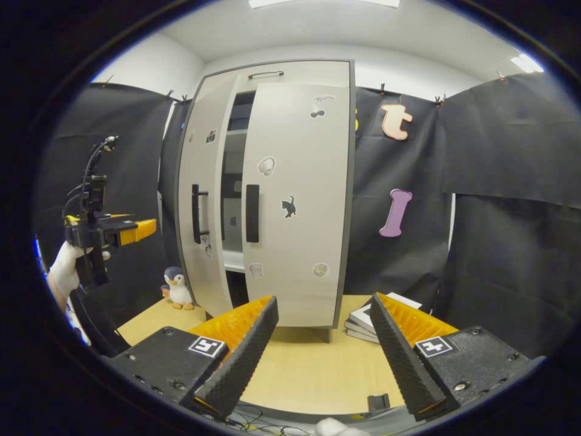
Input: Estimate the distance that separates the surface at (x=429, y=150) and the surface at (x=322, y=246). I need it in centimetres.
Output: 93.4 cm or so.
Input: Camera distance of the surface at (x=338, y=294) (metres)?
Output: Roughly 0.499 m from the viewpoint.
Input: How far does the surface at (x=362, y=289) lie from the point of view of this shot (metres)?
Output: I'd say 1.027 m.
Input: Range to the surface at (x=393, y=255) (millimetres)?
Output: It's roughly 960 mm from the lens.
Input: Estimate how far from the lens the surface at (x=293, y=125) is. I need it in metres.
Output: That's 0.444 m.
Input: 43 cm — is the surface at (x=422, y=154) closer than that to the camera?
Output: nope
